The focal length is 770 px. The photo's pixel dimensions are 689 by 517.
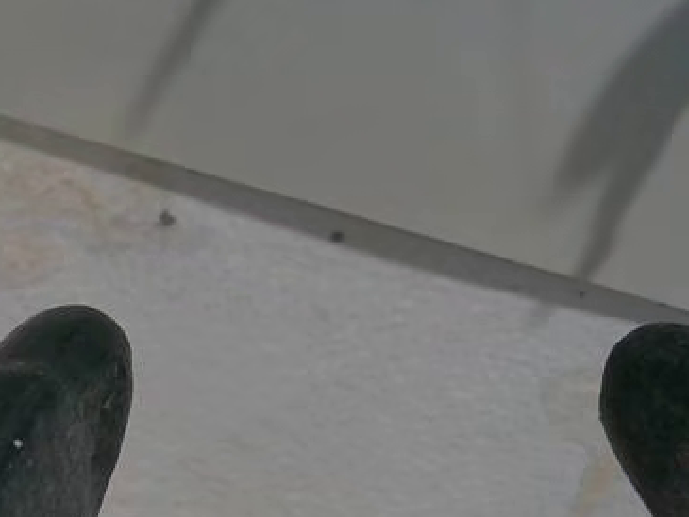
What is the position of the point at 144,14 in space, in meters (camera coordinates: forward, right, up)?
(0.199, -0.052, 0.063)

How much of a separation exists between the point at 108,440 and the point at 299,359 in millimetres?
155

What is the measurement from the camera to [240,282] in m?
0.234

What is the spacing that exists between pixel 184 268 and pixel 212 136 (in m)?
0.042

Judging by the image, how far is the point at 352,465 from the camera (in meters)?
0.267

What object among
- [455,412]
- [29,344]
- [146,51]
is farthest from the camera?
[455,412]

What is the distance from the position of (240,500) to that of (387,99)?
5.92 inches

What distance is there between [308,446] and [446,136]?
11.6 centimetres

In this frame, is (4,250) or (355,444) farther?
(355,444)

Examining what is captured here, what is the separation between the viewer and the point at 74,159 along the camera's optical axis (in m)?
0.215

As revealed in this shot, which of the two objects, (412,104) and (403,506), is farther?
(403,506)

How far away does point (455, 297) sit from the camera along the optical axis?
0.793ft

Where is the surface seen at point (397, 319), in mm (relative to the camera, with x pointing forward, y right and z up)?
(243, 17, -20)

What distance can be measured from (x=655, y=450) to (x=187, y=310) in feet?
0.557

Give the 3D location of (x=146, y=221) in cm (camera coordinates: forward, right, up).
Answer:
(22.4, -5.8, 1.1)

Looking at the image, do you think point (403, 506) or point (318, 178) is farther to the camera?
point (403, 506)

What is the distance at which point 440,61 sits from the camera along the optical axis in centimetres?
20.9

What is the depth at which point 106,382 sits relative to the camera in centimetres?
9.0

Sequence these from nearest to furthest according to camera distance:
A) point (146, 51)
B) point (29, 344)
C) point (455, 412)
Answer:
point (29, 344) → point (146, 51) → point (455, 412)

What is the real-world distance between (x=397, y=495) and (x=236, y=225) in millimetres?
118

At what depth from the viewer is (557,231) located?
233 millimetres

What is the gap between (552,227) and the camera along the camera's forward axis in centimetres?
23.2

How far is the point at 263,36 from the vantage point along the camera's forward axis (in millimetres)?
203
